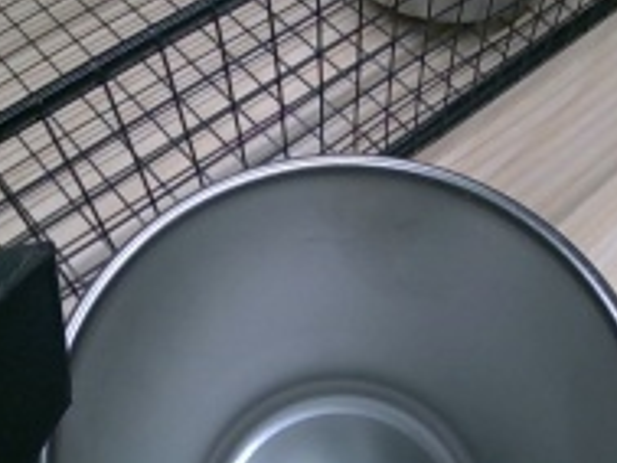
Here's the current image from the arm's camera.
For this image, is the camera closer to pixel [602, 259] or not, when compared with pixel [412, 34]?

yes

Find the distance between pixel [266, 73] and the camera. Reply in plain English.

Pixel [266, 73] lies at roughly 26.9 cm from the camera.

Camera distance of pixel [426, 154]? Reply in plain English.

Along the camera's viewing axis, pixel [426, 154] is 24.8 cm out.

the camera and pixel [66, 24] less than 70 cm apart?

yes

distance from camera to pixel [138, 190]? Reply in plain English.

Pixel [138, 190] has a depth from the camera of 24.1 cm.

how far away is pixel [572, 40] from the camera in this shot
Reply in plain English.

The depth of pixel [572, 40] is 27.3 cm.

